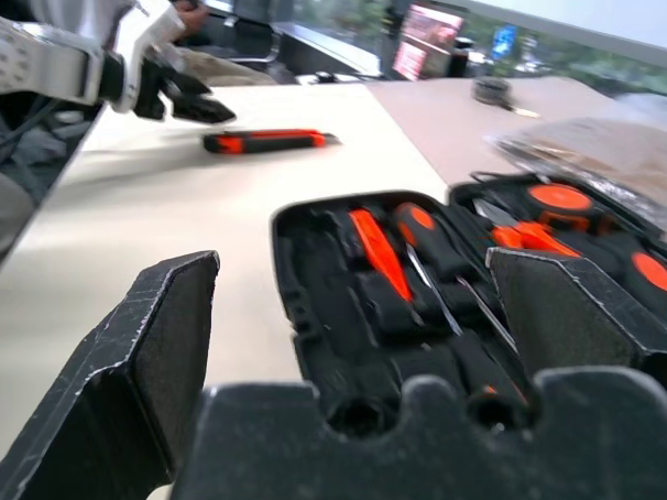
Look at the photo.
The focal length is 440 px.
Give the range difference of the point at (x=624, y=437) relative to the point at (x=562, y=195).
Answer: -32.5 cm
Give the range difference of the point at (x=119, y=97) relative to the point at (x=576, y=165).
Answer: -6.8 cm
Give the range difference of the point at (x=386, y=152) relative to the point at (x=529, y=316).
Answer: 46.5 cm
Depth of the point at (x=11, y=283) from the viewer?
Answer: 32.7 cm
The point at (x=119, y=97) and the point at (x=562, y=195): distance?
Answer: 42.1 cm
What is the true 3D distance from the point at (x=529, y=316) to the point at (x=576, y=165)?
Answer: 47.5 cm
